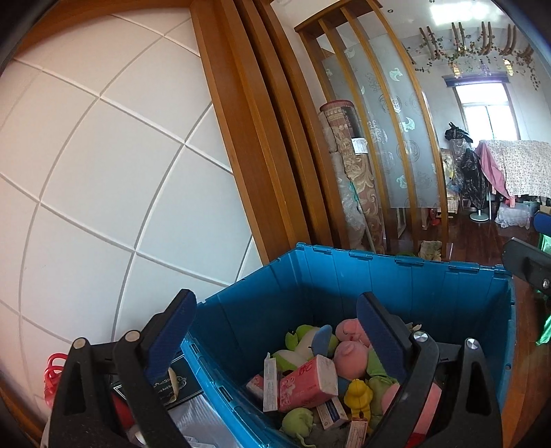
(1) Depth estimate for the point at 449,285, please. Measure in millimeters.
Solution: 280 millimeters.
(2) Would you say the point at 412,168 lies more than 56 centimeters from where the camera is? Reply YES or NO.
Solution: YES.
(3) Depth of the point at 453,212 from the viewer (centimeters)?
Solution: 254.2 centimeters.
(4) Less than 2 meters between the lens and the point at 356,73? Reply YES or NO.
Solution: YES.
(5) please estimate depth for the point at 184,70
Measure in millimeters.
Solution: 623 millimeters.
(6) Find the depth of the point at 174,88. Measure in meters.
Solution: 0.618 meters.
